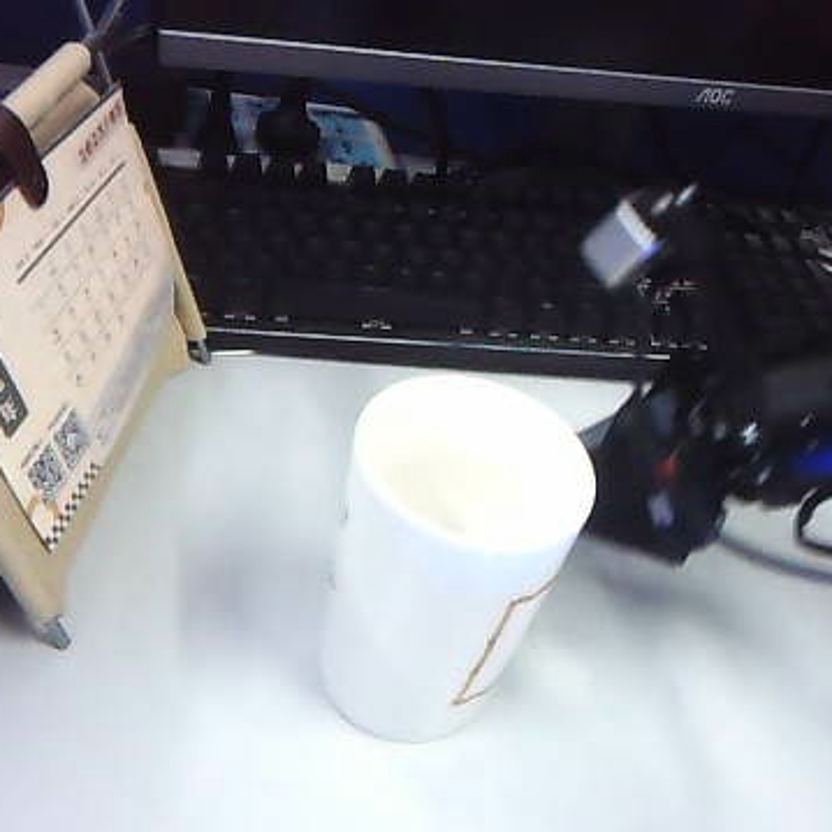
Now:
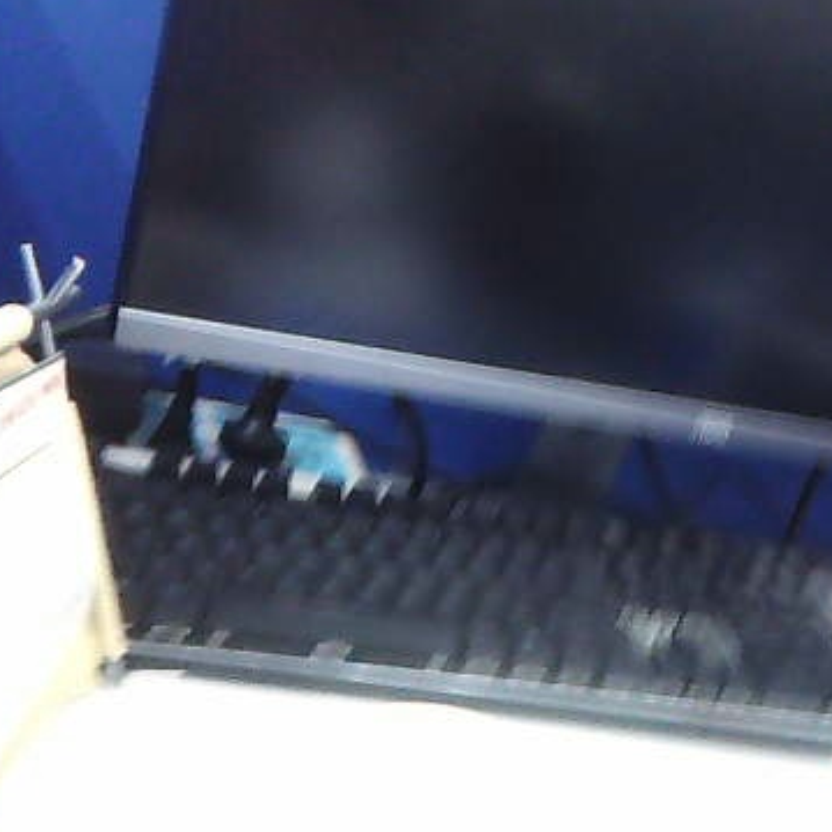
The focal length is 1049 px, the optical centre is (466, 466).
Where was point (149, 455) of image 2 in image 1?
[197, 155]
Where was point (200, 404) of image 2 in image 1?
[235, 99]
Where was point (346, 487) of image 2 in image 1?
[377, 174]
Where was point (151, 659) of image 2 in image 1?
[227, 341]
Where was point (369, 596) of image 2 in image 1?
[406, 275]
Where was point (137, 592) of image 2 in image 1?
[208, 284]
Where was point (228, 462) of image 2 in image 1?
[268, 155]
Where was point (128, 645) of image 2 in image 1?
[207, 331]
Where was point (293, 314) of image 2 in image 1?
[313, 19]
